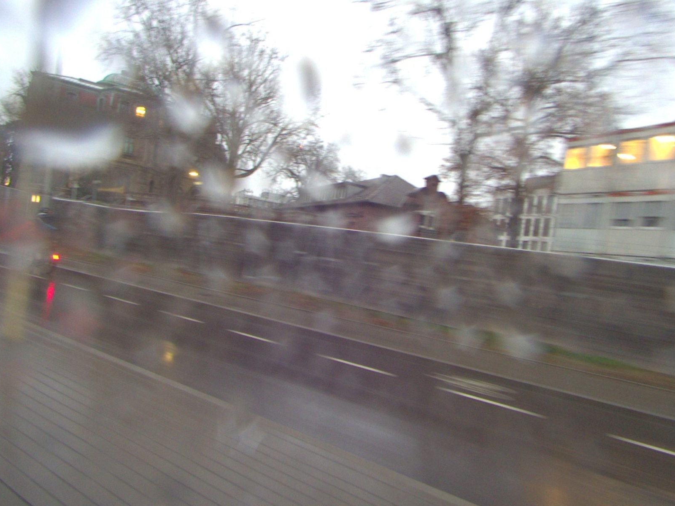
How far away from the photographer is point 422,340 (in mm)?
8788

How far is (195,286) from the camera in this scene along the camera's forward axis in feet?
41.2

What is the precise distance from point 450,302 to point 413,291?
39.4 inches

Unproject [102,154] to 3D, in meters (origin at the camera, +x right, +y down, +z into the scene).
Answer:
(-33.92, -13.66, 59.74)

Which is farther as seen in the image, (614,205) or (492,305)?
(614,205)

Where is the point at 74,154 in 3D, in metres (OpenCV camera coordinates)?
(-38.35, -13.75, 60.19)

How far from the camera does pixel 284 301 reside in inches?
453

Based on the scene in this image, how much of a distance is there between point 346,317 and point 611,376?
5.56 meters

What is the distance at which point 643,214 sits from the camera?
60.9ft

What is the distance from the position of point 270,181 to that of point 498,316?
204 feet

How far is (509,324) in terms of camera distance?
9815mm

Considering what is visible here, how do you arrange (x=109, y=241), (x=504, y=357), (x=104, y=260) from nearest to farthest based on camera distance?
1. (x=504, y=357)
2. (x=104, y=260)
3. (x=109, y=241)

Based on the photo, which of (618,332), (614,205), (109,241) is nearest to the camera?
(618,332)

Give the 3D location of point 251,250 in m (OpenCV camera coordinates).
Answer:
(-2.84, -0.09, 13.72)

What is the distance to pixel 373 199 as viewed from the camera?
3906 centimetres

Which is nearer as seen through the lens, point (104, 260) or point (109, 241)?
point (104, 260)

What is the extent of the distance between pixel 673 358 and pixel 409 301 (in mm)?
5505

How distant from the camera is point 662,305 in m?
8.48

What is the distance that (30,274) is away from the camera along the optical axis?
4.73 meters

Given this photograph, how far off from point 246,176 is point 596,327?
2041 inches

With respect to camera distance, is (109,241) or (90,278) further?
(109,241)

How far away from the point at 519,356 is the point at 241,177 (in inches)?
2039

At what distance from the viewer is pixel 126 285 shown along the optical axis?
11.7 metres
